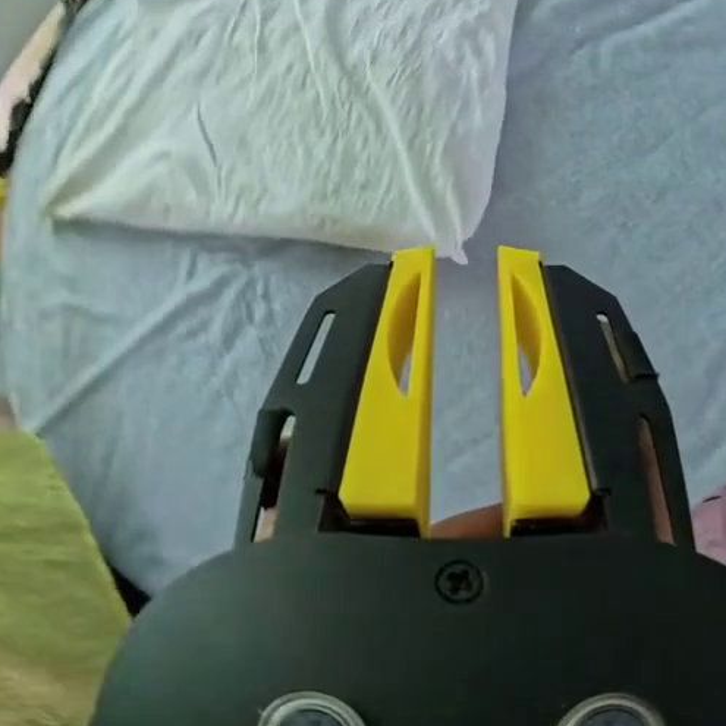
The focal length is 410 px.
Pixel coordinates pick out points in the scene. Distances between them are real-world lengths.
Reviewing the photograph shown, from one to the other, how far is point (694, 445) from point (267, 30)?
513 millimetres

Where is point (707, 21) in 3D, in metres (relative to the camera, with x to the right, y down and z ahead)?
(0.252, -0.255, 0.159)

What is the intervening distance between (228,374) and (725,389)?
0.33 m

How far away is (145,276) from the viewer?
14.60 inches

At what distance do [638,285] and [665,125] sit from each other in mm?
116

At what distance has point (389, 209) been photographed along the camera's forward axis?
0.26 meters

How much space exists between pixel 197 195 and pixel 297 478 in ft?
1.14

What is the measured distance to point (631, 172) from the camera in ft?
0.64

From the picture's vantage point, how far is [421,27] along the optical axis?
253mm

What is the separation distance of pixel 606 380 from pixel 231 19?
1.751ft

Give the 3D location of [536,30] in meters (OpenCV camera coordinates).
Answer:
(0.119, -0.249, 0.220)

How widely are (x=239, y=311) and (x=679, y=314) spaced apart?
11.78 inches

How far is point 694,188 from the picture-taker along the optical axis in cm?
17.8

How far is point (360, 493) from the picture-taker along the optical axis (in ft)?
0.23

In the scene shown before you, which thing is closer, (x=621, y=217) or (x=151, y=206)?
(x=621, y=217)

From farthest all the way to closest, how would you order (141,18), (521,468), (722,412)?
(141,18), (722,412), (521,468)

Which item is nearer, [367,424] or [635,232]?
[367,424]

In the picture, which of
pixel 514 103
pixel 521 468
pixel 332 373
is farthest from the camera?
pixel 514 103

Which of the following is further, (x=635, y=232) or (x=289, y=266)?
(x=289, y=266)

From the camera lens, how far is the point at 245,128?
325 mm

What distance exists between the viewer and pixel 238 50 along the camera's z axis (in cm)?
34.9

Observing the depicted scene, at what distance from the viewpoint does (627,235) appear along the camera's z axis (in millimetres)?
199

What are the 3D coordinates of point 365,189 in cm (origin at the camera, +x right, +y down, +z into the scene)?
(-0.1, -11.7, 26.6)
